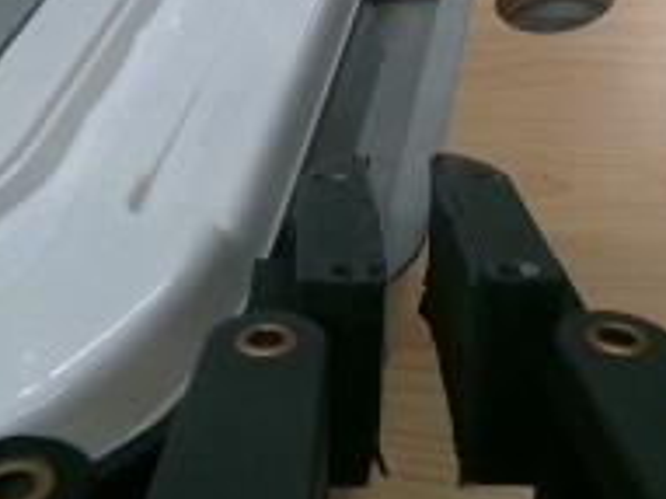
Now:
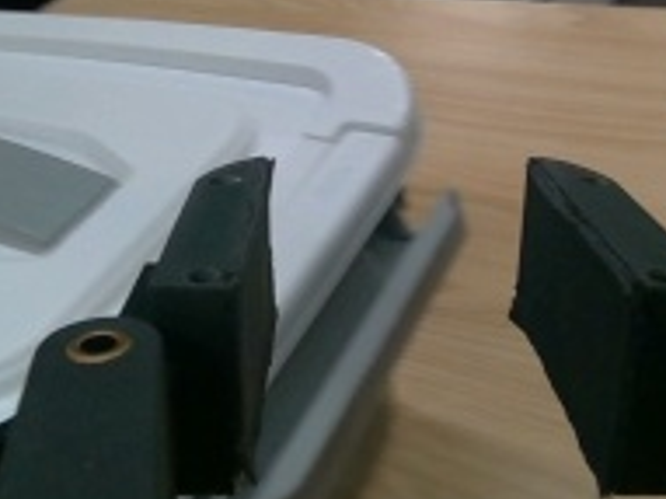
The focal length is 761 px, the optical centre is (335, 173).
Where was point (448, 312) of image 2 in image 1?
hidden
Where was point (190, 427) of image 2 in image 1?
on the gripper
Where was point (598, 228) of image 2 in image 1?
on the gripper
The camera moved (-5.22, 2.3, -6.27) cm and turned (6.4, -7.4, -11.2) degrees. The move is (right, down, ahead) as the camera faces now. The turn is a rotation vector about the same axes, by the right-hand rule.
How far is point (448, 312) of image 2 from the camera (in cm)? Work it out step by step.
Match in image 1: hidden, so can't triangulate
Depth ~ 30.2 cm
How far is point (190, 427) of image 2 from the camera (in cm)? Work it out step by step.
Match in image 1: it moves with the camera, so can't triangulate
Depth ~ 7.3 cm
